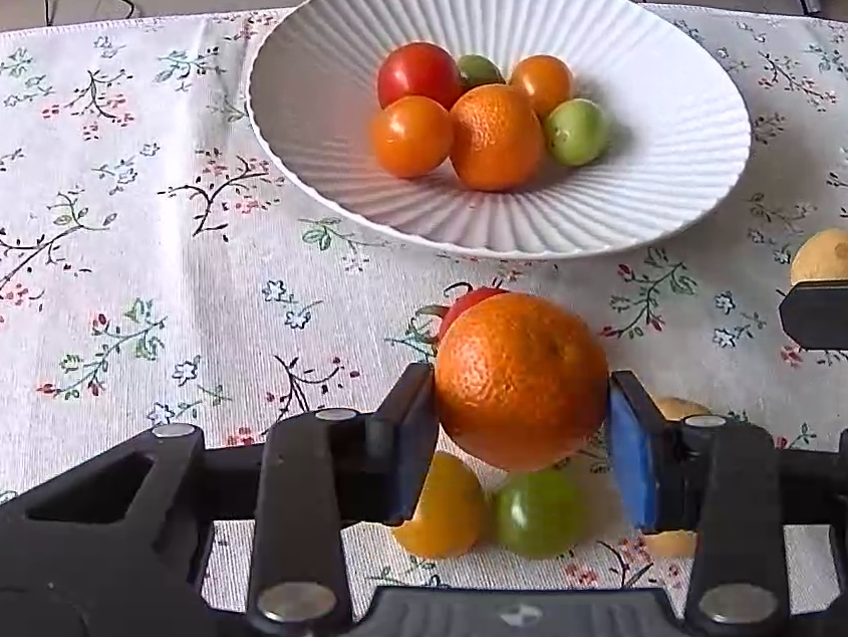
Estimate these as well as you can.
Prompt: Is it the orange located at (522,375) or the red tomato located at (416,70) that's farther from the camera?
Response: the red tomato

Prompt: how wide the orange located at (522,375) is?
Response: about 3 centimeters

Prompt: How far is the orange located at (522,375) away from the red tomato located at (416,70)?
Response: about 18 centimeters

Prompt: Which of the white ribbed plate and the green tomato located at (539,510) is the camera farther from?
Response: the white ribbed plate

